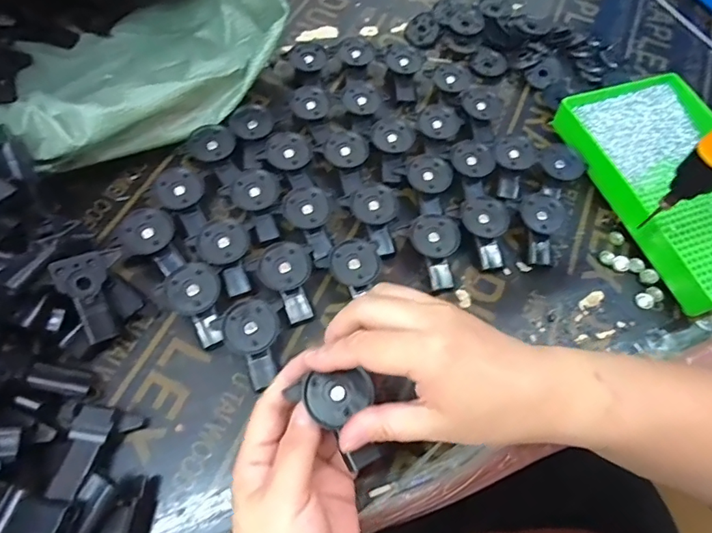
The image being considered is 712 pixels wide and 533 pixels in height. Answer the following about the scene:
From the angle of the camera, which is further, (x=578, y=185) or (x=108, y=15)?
(x=108, y=15)

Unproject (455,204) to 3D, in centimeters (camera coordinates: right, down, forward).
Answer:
(9.8, -6.1, 46.0)

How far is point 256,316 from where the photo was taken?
367mm

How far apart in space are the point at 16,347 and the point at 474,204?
0.380 meters

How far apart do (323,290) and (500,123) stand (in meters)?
0.274

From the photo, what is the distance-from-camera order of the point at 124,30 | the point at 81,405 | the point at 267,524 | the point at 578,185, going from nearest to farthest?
the point at 267,524 → the point at 81,405 → the point at 578,185 → the point at 124,30

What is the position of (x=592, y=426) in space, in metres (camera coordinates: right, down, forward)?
(0.130, 0.088, 0.256)

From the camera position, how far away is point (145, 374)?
36.7cm

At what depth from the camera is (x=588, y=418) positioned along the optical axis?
0.832ft

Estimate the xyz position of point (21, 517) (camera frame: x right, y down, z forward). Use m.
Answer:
(-0.205, 0.154, 0.286)

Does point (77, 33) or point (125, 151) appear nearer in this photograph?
point (125, 151)

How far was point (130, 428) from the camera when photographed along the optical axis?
338mm

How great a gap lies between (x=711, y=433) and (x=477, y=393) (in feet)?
0.499

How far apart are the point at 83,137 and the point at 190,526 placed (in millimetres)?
312

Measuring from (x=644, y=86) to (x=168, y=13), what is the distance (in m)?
0.546

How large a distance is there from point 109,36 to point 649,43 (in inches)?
25.74

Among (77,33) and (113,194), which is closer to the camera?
(113,194)

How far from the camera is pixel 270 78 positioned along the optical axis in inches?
20.94

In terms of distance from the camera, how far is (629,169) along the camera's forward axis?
47.2cm

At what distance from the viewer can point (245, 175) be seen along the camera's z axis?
0.422m

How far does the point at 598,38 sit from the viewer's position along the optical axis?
578 millimetres

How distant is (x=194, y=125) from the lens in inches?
17.66

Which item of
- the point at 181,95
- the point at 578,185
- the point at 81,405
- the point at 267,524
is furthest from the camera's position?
the point at 578,185
